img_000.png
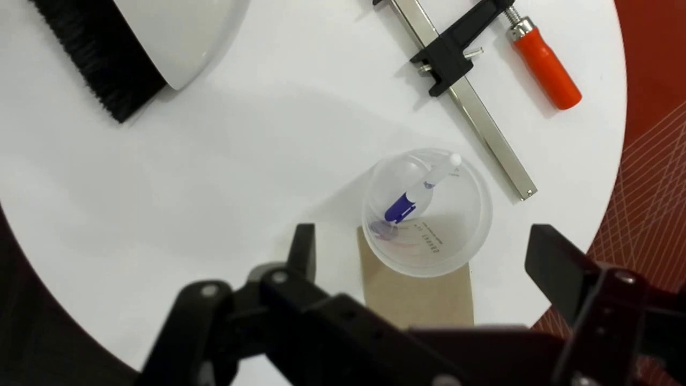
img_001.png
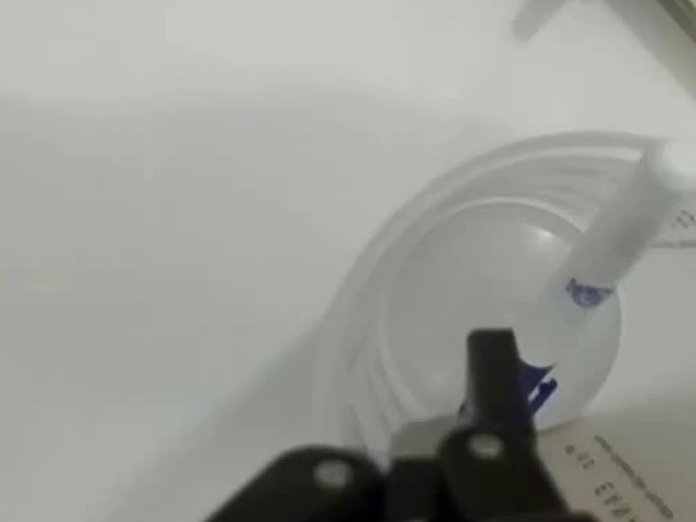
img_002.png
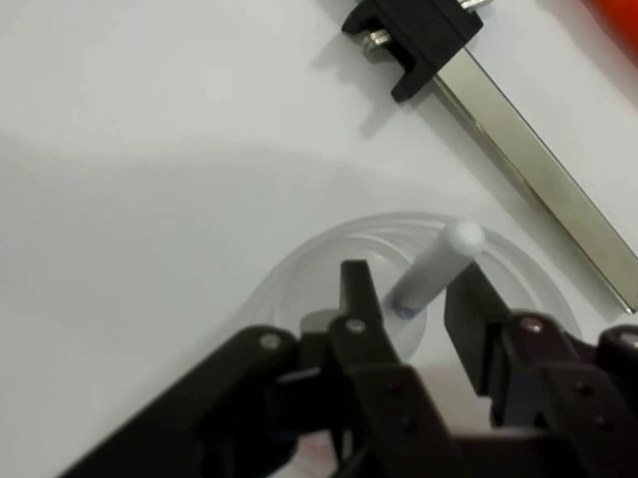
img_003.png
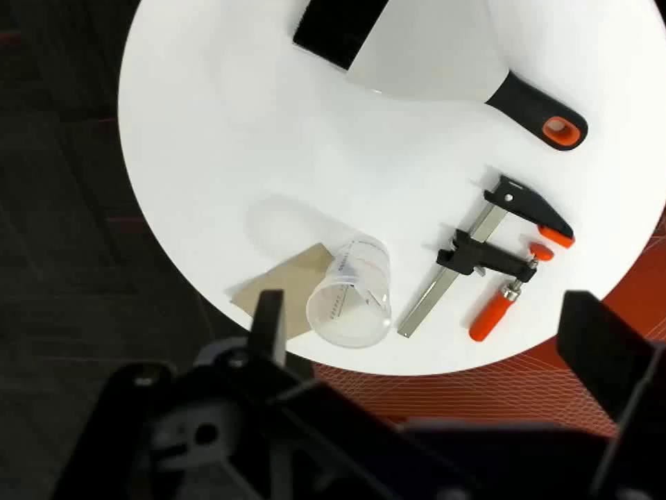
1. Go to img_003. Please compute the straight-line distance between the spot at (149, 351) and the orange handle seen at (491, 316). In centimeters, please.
It's about 157.0 centimetres.
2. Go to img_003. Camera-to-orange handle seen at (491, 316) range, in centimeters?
It's roughly 63.9 centimetres from the lens.
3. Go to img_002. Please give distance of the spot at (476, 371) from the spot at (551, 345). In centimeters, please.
Best guess: 2.9 centimetres.
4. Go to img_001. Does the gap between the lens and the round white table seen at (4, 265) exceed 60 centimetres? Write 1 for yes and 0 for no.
0
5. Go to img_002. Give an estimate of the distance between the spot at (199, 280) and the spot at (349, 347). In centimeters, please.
Just about 14.8 centimetres.
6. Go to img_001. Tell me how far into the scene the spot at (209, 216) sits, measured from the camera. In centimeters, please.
Roughly 28.0 centimetres.
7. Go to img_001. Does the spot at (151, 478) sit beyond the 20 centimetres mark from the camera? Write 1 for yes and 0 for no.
1
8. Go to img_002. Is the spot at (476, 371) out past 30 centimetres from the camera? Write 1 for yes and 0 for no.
0
